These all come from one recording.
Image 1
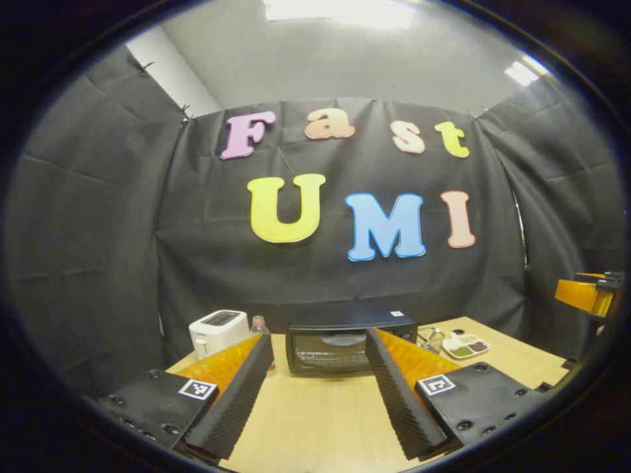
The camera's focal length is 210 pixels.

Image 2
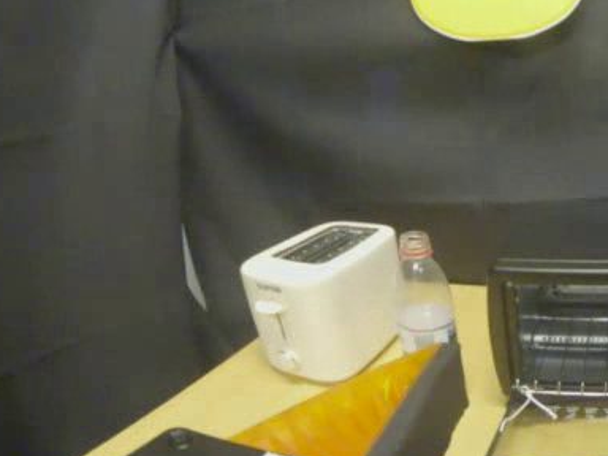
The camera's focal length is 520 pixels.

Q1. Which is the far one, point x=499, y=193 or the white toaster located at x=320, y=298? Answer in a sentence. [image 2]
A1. Given point x=499, y=193 and the white toaster located at x=320, y=298, the farther one from the lens is point x=499, y=193.

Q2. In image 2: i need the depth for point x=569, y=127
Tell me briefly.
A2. The picture puts point x=569, y=127 at a depth of 703 mm.

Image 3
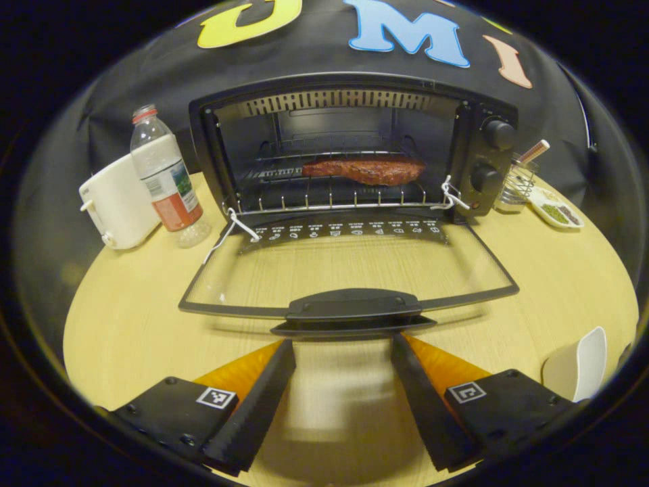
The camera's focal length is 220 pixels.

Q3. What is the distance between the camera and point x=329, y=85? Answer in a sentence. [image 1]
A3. Seen from the camera, point x=329, y=85 lies at a depth of 1768 mm.

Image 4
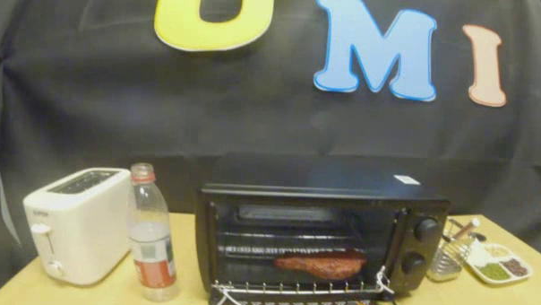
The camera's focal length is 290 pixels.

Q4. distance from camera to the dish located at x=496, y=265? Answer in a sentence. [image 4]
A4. In camera coordinates, the dish located at x=496, y=265 has a depth of 423 mm.

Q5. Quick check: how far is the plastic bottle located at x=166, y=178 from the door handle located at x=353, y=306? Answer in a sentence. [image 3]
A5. Taking depth into account, the plastic bottle located at x=166, y=178 and the door handle located at x=353, y=306 are 264 mm apart.

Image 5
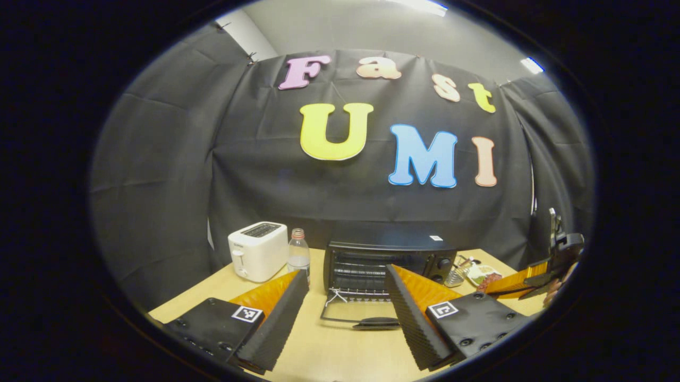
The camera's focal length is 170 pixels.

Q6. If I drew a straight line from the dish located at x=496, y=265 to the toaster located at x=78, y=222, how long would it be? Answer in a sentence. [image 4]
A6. The real-world distance between the dish located at x=496, y=265 and the toaster located at x=78, y=222 is approximately 809 mm.

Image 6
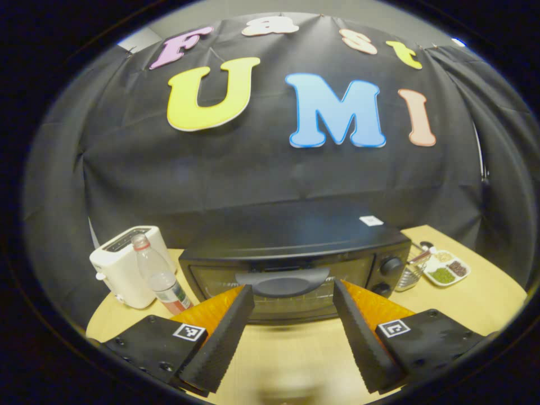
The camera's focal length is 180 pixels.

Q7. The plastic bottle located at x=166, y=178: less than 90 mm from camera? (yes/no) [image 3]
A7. No.

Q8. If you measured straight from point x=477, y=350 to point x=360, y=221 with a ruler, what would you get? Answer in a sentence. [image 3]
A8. Measured in 3D, the distance from point x=477, y=350 to point x=360, y=221 is 211 mm.

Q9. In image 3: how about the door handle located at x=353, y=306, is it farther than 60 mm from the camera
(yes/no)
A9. Yes.

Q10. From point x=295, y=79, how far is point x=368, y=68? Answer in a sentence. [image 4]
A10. A string stretched from point x=295, y=79 to point x=368, y=68 would measure 205 mm.

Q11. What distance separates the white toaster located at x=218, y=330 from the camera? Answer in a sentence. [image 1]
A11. The picture puts the white toaster located at x=218, y=330 at a depth of 516 mm.

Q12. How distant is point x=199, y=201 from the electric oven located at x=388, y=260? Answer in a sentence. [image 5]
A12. Measured in 3D, the distance from the electric oven located at x=388, y=260 to point x=199, y=201 is 918 mm.

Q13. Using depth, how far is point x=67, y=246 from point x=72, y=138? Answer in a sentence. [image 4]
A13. The real-world distance between point x=67, y=246 and point x=72, y=138 is approximately 453 mm.

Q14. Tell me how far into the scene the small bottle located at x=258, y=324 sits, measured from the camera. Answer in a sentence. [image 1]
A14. The range from the camera to the small bottle located at x=258, y=324 is 513 mm.

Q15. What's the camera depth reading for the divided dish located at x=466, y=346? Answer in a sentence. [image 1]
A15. From the lens, the divided dish located at x=466, y=346 is about 499 mm away.

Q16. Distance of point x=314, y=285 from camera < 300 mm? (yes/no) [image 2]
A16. No.

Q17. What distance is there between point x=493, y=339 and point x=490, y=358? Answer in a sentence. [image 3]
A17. The direct distance between point x=493, y=339 and point x=490, y=358 works out to 22 mm.

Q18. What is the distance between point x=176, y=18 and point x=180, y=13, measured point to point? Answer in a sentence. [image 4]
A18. Measured point to point, point x=176, y=18 and point x=180, y=13 are 20 mm apart.

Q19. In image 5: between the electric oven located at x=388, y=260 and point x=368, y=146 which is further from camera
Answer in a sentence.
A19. For the electric oven located at x=388, y=260 versus point x=368, y=146, the deeper object is point x=368, y=146.

